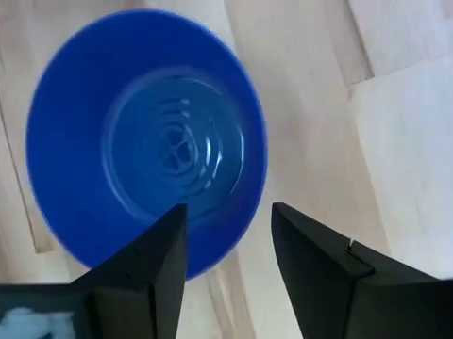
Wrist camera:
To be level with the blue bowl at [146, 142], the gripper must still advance 8 centimetres.
